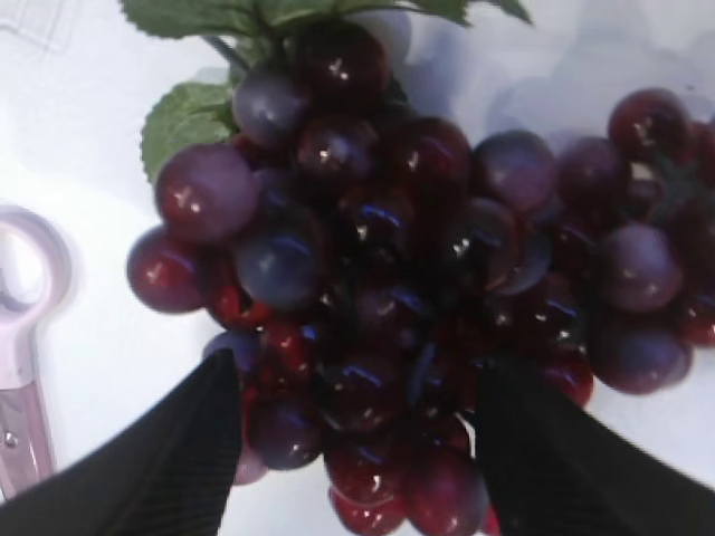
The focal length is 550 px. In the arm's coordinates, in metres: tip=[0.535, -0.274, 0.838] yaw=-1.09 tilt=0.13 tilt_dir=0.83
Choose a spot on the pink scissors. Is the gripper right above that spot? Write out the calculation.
Pink scissors: at (26, 451)
Going straight down, the gripper lands at: (354, 361)
Error right in the picture ≈ -0.107 m
Error up in the picture ≈ -0.056 m
Picture right, in the arm's axes = (cos(yaw), sin(yaw)) = (cos(-1.09), sin(-1.09)) = (0.462, -0.887)
Picture up, in the arm's axes = (-sin(yaw), cos(yaw)) = (0.887, 0.462)
Move = error right · picture right + error up · picture up = -0.107 · (0.462, -0.887) + (-0.056) · (0.887, 0.462) = (-0.099, 0.069) m
New position = tip + move = (0.535, -0.274) + (-0.099, 0.069) = (0.436, -0.205) m
Length of the move = √((-0.099)² + 0.069²) = 0.121 m
Lined up (within 0.02 m)? 0.121 ≥ 0.02, so no
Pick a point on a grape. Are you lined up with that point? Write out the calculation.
Grape: at (207, 189)
Going straight down, the gripper lands at: (354, 361)
Error right in the picture ≈ -0.026 m
Error up in the picture ≈ 0.042 m
Picture right, in the arm's axes = (cos(yaw), sin(yaw)) = (cos(-1.09), sin(-1.09)) = (0.462, -0.887)
Picture up, in the arm's axes = (-sin(yaw), cos(yaw)) = (0.887, 0.462)
Move = error right · picture right + error up · picture up = -0.026 · (0.462, -0.887) + 0.042 · (0.887, 0.462) = (0.025, 0.042) m
New position = tip + move = (0.535, -0.274) + (0.025, 0.042) = (0.560, -0.232) m
Length of the move = √(0.025² + 0.042²) = 0.049 m
Lined up (within 0.02 m)? 0.049 ≥ 0.02, so no
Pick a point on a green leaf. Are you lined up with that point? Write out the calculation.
Green leaf: at (192, 114)
Going straight down, the gripper lands at: (354, 361)
Error right in the picture ≈ -0.046 m
Error up in the picture ≈ 0.050 m
Picture right, in the arm's axes = (cos(yaw), sin(yaw)) = (cos(-1.09), sin(-1.09)) = (0.462, -0.887)
Picture up, in the arm's axes = (-sin(yaw), cos(yaw)) = (0.887, 0.462)
Move = error right · picture right + error up · picture up = -0.046 · (0.462, -0.887) + 0.050 · (0.887, 0.462) = (0.023, 0.064) m
New position = tip + move = (0.535, -0.274) + (0.023, 0.064) = (0.558, -0.210) m
Length of the move = √(0.023² + 0.064²) = 0.068 m
Lined up (within 0.02 m)? 0.068 ≥ 0.02, so no
